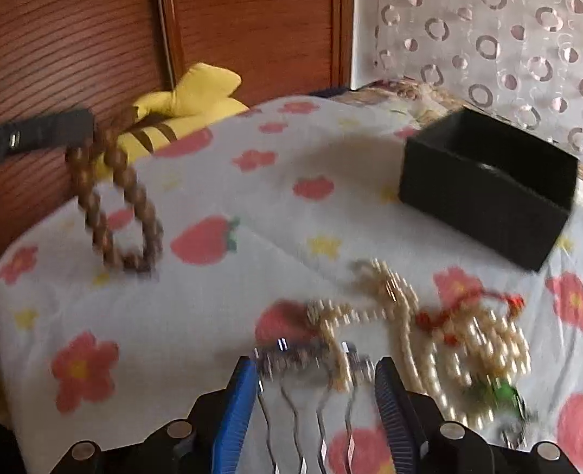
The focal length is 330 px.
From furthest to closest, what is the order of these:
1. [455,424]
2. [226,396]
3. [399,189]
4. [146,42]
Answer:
[146,42]
[399,189]
[226,396]
[455,424]

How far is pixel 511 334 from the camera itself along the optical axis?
0.14m

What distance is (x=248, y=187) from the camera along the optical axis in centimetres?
28.8

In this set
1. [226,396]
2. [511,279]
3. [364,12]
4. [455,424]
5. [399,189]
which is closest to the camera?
[455,424]

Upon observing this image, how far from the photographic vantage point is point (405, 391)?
3.43 inches

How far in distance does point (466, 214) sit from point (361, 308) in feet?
0.36

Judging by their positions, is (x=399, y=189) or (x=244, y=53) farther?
(x=244, y=53)

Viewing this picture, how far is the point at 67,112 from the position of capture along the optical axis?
122mm

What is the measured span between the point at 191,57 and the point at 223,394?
0.92 metres

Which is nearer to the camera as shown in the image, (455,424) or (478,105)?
(455,424)

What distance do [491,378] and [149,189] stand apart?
31.4 centimetres

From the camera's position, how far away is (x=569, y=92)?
4.059ft

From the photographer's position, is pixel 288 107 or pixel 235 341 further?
pixel 288 107

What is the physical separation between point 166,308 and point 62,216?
201 millimetres

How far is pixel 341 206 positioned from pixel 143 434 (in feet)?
0.68

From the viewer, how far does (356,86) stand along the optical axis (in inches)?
88.37

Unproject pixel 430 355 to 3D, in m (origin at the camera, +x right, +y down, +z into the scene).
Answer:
(0.071, 0.059, 0.151)

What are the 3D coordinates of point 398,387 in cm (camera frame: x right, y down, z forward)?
(3.2, 4.5, 9.0)

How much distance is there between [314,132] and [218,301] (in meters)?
0.24

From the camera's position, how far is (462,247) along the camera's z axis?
0.710ft

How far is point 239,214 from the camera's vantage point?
0.846 feet

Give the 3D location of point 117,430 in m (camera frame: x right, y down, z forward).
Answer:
(-0.093, 0.096, 0.135)

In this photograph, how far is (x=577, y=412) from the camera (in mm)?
114
